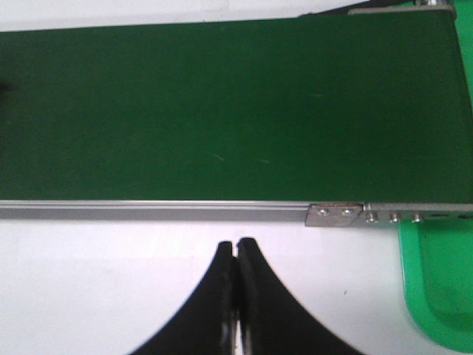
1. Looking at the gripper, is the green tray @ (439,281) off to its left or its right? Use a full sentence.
For alignment with the green tray @ (439,281), the direction of travel is right.
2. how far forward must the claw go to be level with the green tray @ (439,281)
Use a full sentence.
Ignoring sideways offset, the green tray @ (439,281) is ahead of the fingertips along the gripper's axis by 13.5 centimeters.
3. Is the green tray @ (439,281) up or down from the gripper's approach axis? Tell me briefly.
The gripper should go down.
